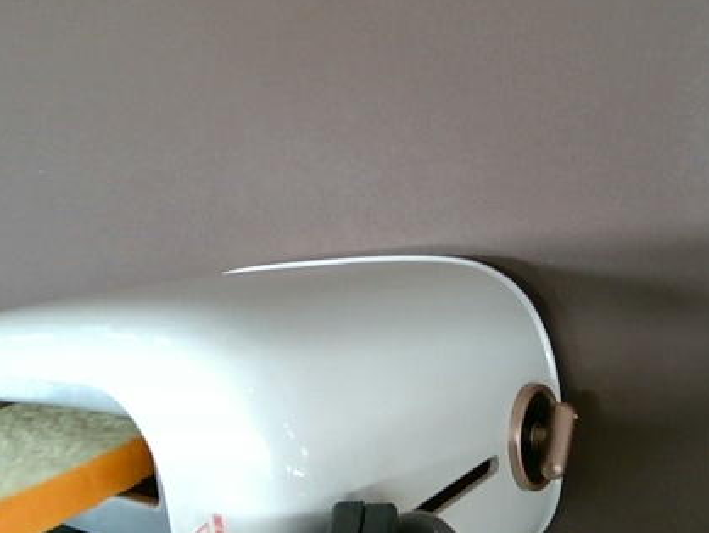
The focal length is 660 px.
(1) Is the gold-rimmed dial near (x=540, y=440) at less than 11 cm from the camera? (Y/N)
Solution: N.
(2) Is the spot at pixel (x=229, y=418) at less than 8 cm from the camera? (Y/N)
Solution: N.
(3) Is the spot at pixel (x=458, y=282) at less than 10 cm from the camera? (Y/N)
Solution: N.
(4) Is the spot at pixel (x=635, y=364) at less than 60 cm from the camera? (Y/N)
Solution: Y.
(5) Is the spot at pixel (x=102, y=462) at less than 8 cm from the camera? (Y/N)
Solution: N.
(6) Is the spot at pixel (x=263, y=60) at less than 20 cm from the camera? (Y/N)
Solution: N.
